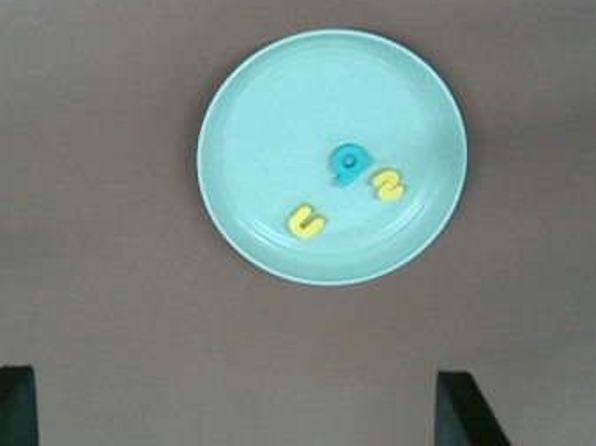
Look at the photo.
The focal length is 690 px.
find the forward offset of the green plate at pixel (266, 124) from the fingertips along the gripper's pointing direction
14.1 inches.
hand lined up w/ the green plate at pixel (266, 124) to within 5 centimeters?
Yes.
